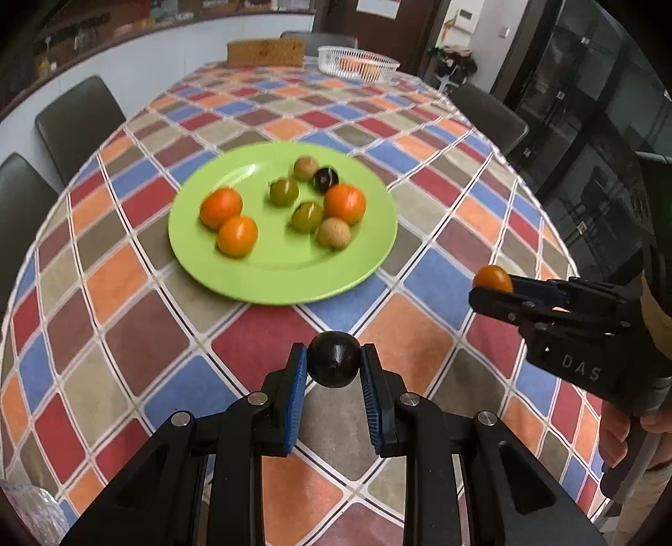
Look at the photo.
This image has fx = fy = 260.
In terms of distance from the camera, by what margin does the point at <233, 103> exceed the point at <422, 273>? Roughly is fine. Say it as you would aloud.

Fifteen centimetres

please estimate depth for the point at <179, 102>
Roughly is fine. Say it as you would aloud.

Thirty-nine centimetres

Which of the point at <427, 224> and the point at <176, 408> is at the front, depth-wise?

The point at <176, 408>

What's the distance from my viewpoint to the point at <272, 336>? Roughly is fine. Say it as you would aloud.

Eighteen centimetres

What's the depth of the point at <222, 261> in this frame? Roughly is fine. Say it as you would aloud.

Nineteen centimetres

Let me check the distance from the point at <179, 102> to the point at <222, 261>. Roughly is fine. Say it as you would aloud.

Fifty-one centimetres

